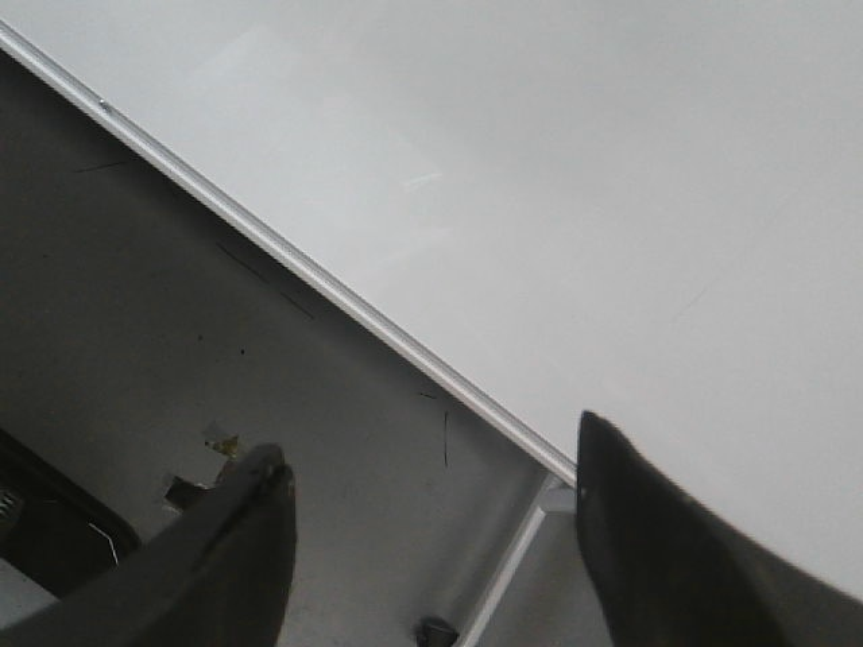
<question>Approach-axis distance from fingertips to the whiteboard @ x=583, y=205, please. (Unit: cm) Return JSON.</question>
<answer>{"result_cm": 25.7}</answer>
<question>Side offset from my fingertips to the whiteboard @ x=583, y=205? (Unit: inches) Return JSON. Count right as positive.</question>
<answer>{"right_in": 3.1}</answer>
